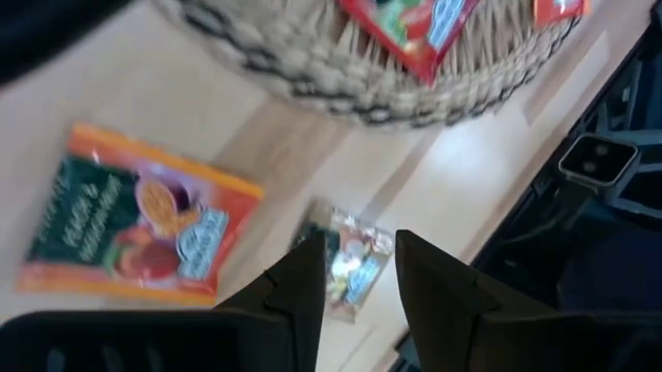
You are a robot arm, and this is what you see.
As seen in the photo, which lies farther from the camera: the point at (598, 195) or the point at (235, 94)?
the point at (598, 195)
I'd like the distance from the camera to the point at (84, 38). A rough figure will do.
11 cm
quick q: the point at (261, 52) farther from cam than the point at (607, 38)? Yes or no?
no
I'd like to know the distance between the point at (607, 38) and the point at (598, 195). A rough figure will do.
14 cm
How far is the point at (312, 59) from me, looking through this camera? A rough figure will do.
15 cm
